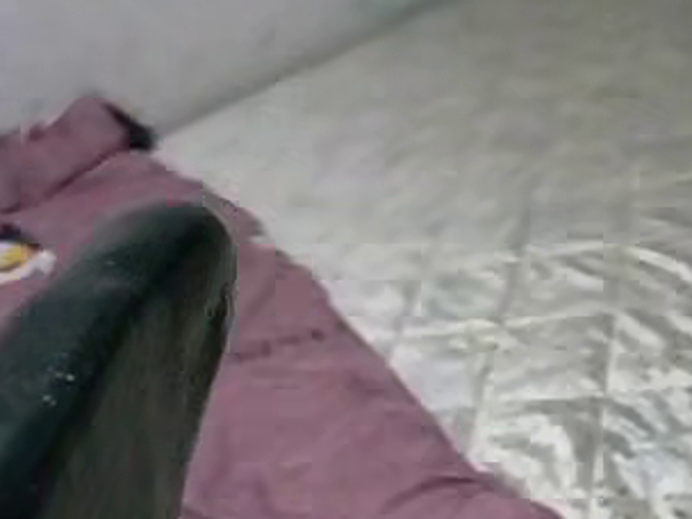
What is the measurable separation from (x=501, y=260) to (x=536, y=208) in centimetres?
8.6

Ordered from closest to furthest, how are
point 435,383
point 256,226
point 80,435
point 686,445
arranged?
point 80,435
point 686,445
point 435,383
point 256,226

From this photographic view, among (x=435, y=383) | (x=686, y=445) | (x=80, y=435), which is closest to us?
(x=80, y=435)

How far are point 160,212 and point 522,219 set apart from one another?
2.631 feet

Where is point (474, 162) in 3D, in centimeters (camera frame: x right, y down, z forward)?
(14.1, -10.7, 100.3)

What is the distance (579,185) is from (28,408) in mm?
869

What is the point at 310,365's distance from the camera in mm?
758

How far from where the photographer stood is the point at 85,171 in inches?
47.76

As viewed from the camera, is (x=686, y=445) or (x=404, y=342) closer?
(x=686, y=445)

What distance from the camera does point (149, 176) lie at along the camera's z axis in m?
1.159

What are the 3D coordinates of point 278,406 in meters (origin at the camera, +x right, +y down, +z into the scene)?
(-0.049, 0.111, 0.723)

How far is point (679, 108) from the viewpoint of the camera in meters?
0.957

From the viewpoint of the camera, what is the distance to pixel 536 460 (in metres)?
0.622

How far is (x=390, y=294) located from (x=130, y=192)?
0.425m

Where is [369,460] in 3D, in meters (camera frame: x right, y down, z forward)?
(0.017, 0.135, 0.634)

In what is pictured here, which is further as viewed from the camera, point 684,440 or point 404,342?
point 404,342

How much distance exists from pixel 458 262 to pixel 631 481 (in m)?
0.314

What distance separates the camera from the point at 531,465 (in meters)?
0.619

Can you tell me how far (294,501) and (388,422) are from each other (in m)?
0.085

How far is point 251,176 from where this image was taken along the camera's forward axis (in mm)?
1163

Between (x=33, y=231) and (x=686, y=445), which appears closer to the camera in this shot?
(x=686, y=445)

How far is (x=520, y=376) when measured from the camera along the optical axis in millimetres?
695

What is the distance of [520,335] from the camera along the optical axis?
0.733 metres
